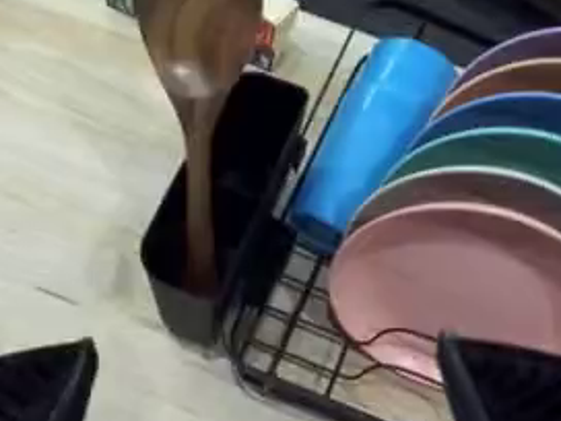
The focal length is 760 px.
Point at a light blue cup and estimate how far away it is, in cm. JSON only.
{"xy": [401, 85], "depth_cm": 52.3}
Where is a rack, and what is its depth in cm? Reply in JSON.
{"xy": [304, 366], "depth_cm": 53.7}
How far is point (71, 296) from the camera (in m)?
0.54
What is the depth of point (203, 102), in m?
0.42
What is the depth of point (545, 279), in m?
0.45
